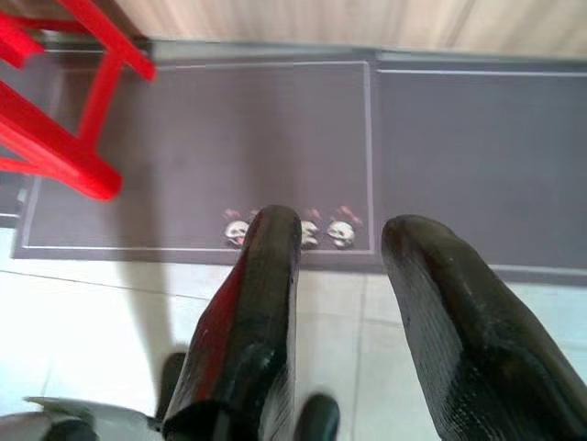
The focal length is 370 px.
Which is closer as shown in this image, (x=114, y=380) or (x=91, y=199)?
(x=114, y=380)

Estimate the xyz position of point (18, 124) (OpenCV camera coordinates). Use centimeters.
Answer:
(-39.4, -13.1, 53.0)

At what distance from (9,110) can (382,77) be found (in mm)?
638

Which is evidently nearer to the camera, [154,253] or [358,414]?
[358,414]

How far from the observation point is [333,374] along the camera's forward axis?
640 mm

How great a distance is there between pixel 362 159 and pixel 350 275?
22.2cm

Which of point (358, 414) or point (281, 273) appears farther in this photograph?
point (358, 414)

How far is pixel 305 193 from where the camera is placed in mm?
710

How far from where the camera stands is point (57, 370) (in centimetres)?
68.1

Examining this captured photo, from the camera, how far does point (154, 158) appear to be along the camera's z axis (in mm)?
759

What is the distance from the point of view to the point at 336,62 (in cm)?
77.5

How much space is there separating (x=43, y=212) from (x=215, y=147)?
14.80 inches

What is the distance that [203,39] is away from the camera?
80.6 cm

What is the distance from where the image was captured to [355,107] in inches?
29.37

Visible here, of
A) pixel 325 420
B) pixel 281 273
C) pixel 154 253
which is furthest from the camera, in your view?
pixel 154 253

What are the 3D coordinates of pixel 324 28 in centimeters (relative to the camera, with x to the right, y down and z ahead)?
(5.8, -36.3, 72.1)

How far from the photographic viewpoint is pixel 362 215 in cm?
69.1

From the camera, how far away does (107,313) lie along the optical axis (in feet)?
2.298

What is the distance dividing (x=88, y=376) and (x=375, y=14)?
834mm

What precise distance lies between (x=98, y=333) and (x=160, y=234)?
213 mm

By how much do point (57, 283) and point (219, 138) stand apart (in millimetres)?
426

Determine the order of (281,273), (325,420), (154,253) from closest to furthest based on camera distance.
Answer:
(281,273), (325,420), (154,253)

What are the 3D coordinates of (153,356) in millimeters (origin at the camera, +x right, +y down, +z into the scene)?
(-256, 256, 674)
